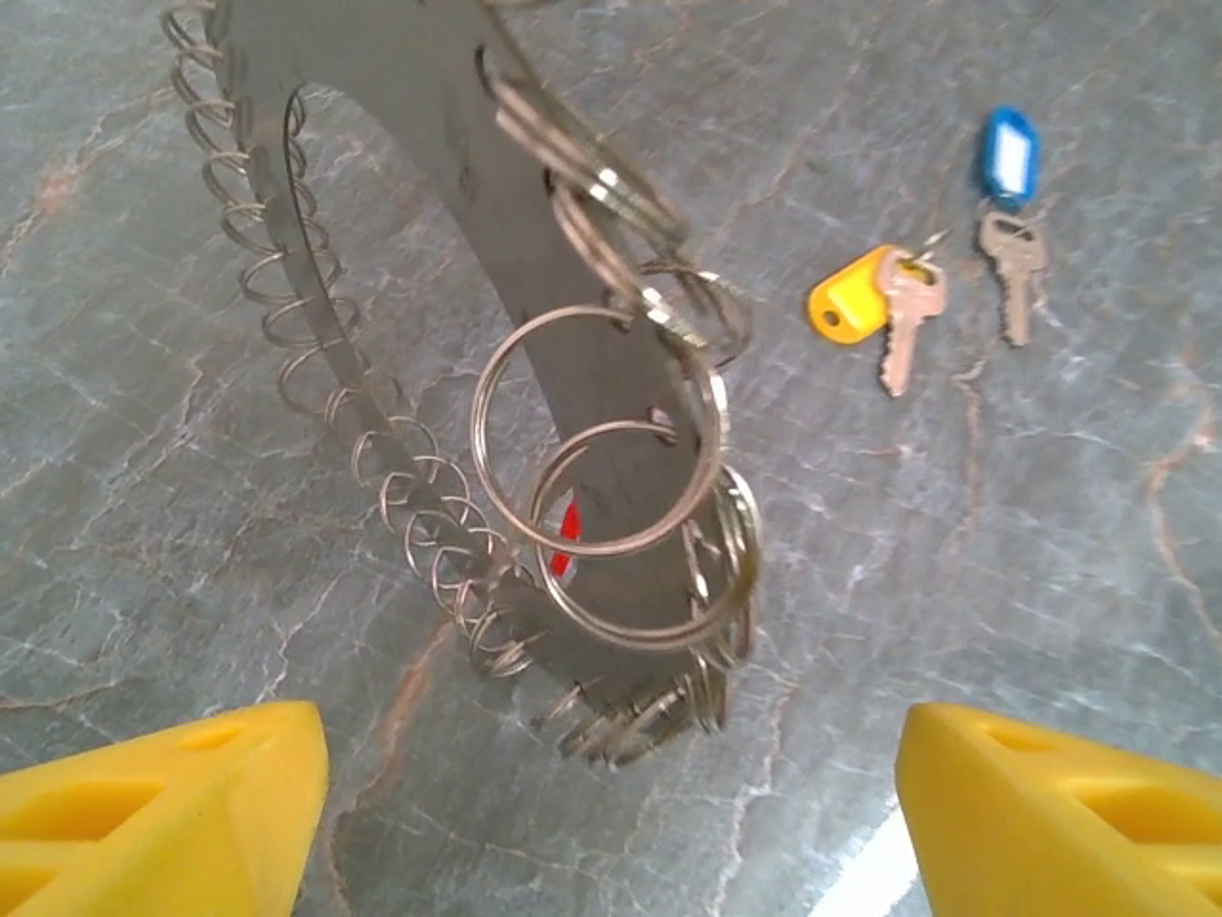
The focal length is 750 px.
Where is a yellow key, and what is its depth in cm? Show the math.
Pixel: (846, 306)
Edge pixels: (843, 270), (879, 329)
Size in the image = √((879 − 843)² + (329 − 270)²) = 69 px
True size ≈ 2.2 cm
Depth = focal length × true size ÷ size in the image = 750 × 2.2 ÷ 69 = 23.9 cm
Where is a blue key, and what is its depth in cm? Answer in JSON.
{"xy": [1012, 142], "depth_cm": 27.7}
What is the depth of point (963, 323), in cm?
24.5
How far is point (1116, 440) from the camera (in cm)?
23.5
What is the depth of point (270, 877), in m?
0.081
